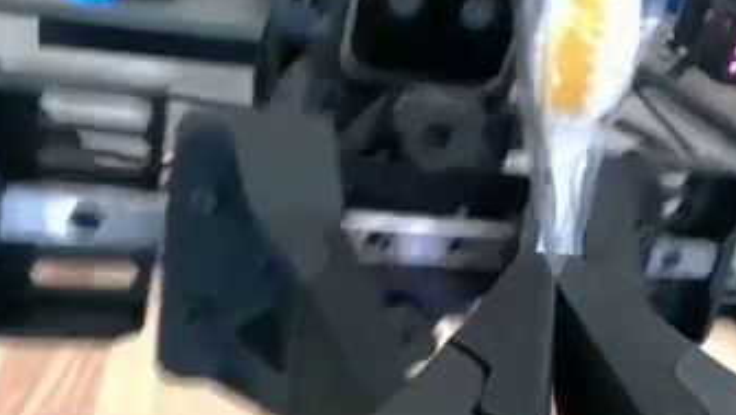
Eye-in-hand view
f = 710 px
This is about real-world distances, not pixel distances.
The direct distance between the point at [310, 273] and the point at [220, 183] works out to 3.3 centimeters.
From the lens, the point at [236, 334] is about 15.0 centimeters away.
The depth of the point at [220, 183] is 14.2 centimeters.
